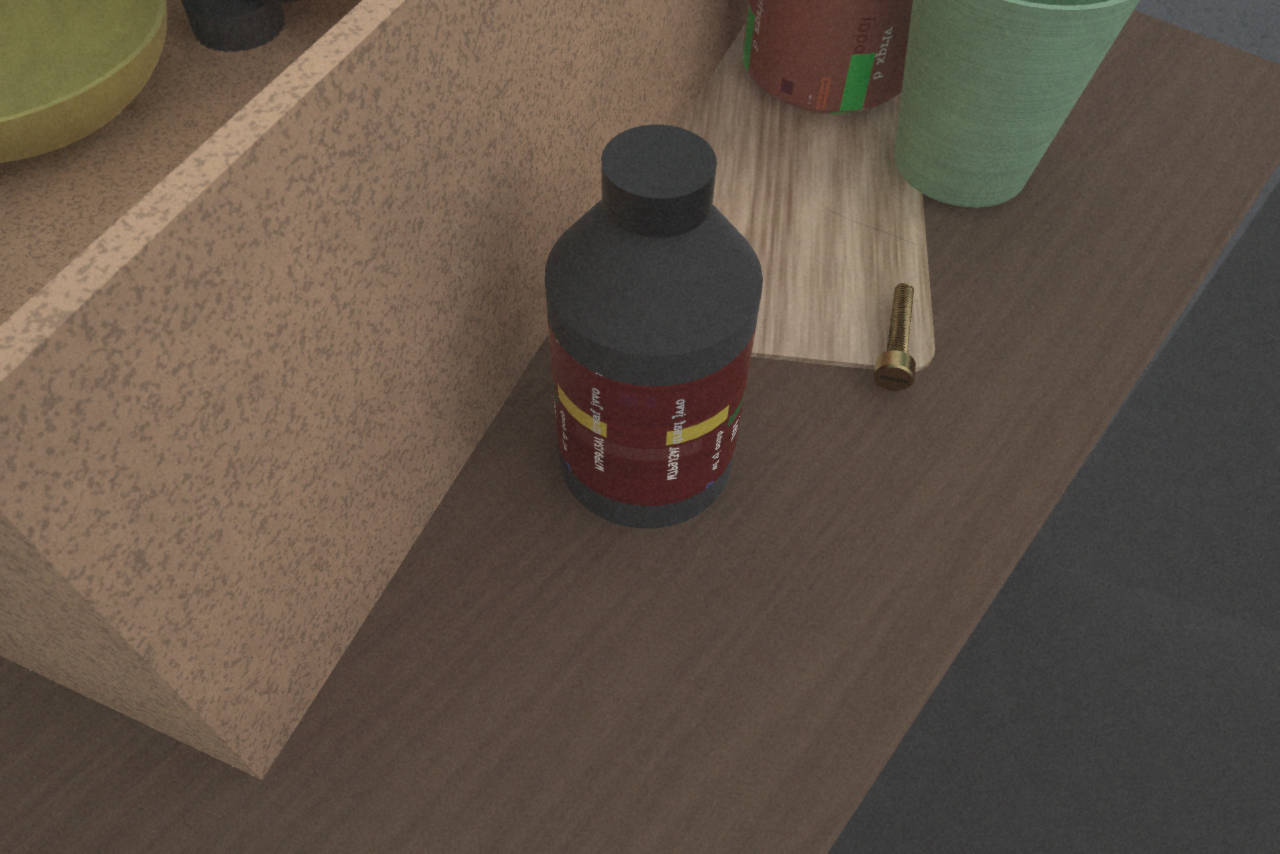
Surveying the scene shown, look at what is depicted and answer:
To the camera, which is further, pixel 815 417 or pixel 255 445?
pixel 815 417

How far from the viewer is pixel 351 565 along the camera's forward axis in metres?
0.292

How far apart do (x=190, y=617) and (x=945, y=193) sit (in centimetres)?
35.4

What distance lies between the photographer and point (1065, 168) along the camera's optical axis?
460mm

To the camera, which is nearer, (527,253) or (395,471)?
(395,471)

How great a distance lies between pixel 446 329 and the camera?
30.1 cm

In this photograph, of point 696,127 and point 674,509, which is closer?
point 674,509

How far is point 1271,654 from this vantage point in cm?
118.8

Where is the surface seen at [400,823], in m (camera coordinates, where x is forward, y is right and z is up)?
(0.277, -0.069, -0.114)

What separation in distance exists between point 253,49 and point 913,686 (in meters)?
0.444

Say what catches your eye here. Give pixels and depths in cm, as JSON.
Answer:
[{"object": "cap", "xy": [233, 23], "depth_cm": 48.6}]

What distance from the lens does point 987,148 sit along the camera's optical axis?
0.407 metres

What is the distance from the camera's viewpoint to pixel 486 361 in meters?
0.339

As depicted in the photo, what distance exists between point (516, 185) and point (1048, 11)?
0.204 meters

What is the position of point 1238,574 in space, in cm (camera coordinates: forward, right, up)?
(125.4, 77.8, -19.2)

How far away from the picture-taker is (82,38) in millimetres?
487

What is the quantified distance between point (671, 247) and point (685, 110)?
0.794 ft

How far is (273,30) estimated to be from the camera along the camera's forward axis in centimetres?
50.3
